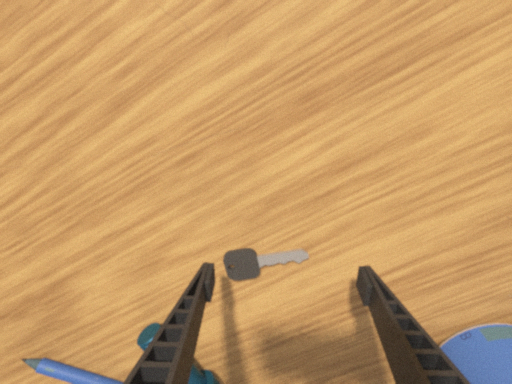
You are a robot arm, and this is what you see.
The segment joining the key at (253,261) and pixel (370,113) has a length of 9.5 centimeters.
The distance from the camera to the key at (253,261) is 17.5 centimeters.
Looking through the camera, pixel (111,250) is about 17.8 centimeters away.
The camera is separated from pixel (7,202) by 16.7 centimeters.
In camera coordinates, pixel (326,305) has a depth of 19.1 centimeters.
